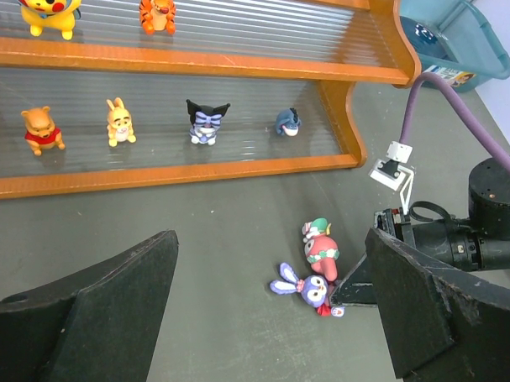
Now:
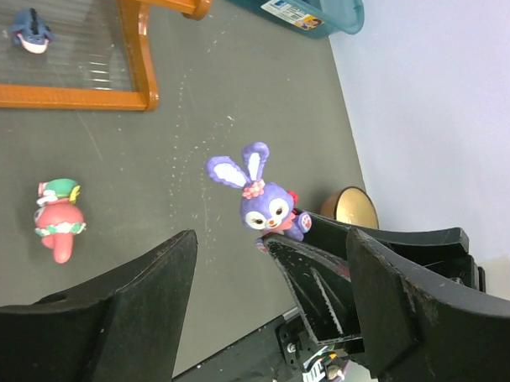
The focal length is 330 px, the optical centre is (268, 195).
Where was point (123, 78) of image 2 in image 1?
[334, 147]
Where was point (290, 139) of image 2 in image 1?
[466, 180]
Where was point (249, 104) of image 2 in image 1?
[424, 154]
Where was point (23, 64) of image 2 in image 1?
[276, 146]
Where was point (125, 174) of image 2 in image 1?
[349, 217]
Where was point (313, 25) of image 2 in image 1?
[464, 80]
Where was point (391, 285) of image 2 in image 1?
on the gripper
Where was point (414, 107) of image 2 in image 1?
out of view
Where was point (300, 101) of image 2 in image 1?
[466, 146]
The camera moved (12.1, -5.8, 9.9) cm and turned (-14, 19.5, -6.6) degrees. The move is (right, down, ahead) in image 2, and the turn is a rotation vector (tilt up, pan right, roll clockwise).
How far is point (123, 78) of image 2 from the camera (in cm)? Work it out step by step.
Same point in image 1: (334, 147)
Lens distortion: small
Without the rotation = (334, 147) rotated by (14, -19.5, 6.6) degrees = (231, 62)
Shift in x = 231 - 123 = 108 px
Pixels from centre = 231 - 268 = -37 px
Depth = (focal length * move right - pixels from centre * move ahead) / shift = (330 * 12.1 - (-37) * 9.9) / 108 = (3993 - (-366.3)) / 108 = 4359.3 / 108 = 40.4 cm
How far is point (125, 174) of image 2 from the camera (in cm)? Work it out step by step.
Same point in image 1: (349, 217)
Lens distortion: small
Without the rotation = (349, 217) rotated by (14, -19.5, 6.6) degrees = (237, 138)
Shift in x = 237 - 125 = 112 px
Pixels from centre = 237 - 268 = -31 px
Depth = (focal length * move right - pixels from centre * move ahead) / shift = (330 * 12.1 - (-31) * 9.9) / 112 = (3993 - (-306.9)) / 112 = 4299.9 / 112 = 38.4 cm
